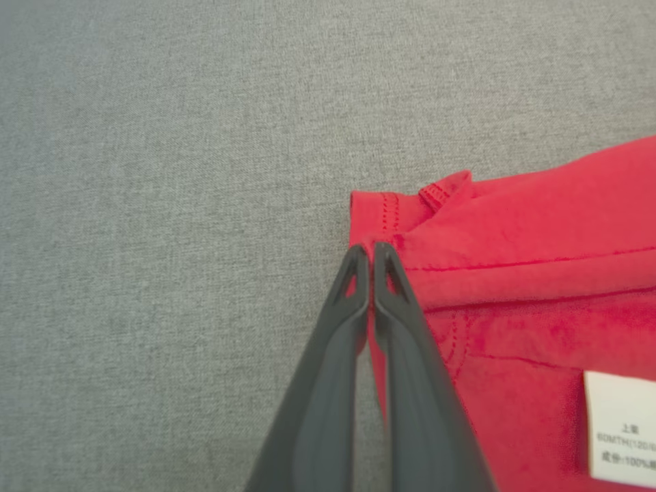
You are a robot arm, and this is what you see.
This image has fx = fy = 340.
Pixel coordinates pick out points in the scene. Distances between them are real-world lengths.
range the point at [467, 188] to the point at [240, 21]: 16 centimeters
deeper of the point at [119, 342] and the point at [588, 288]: the point at [119, 342]
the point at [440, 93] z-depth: 15 centimeters
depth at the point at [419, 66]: 16 centimeters
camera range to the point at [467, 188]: 13 centimeters
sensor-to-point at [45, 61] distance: 21 centimeters
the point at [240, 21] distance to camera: 19 centimeters
